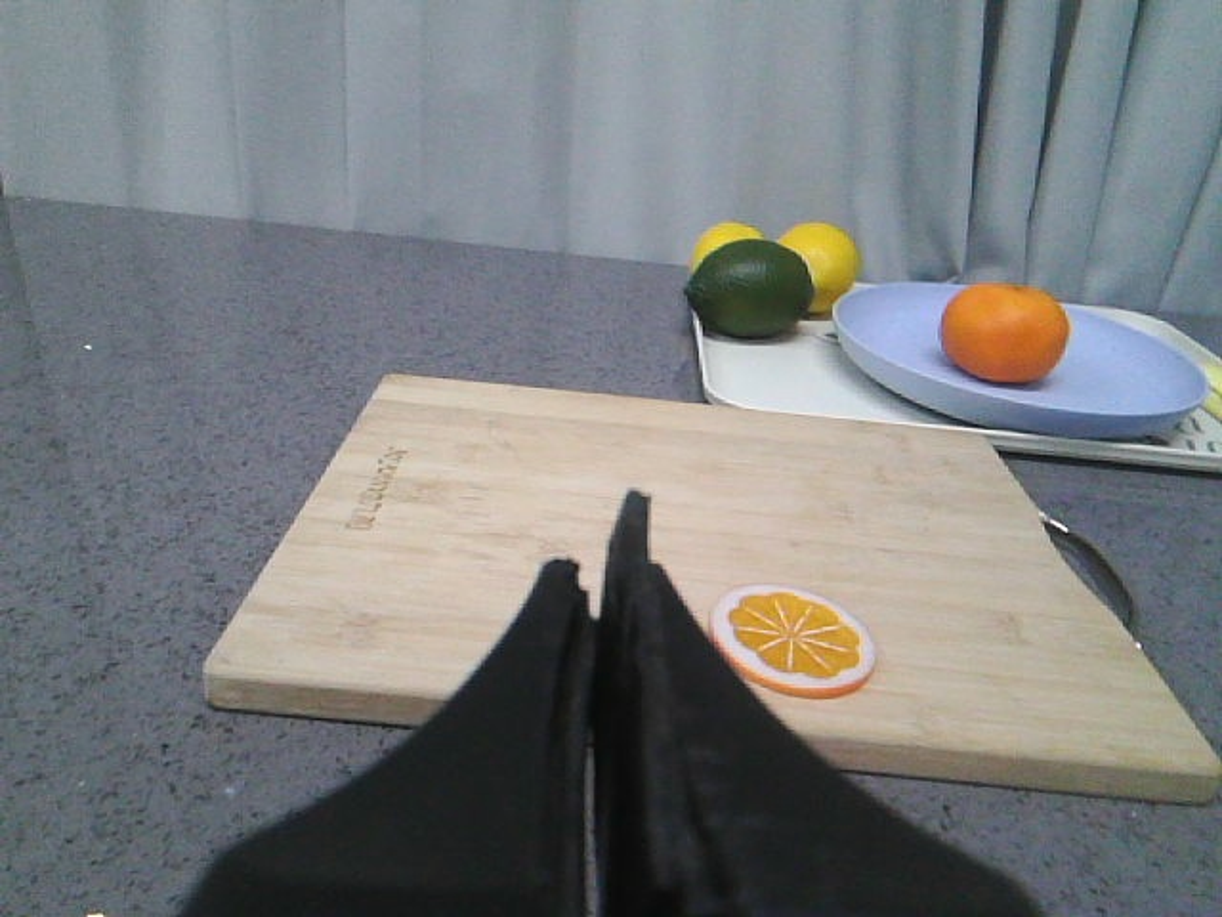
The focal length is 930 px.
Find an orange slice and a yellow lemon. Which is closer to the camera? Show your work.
Orange slice: at (791, 640), depth ≈ 33.1 cm
Yellow lemon: at (829, 253), depth ≈ 68.0 cm
Depths: 33.1 < 68.0
Closer to the camera: orange slice
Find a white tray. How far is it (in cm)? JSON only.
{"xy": [799, 373], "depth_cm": 60.6}
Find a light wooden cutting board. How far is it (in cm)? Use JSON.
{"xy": [1012, 682], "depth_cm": 32.9}
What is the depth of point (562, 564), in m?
0.12
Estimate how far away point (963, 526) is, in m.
0.42
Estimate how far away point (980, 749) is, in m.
0.30
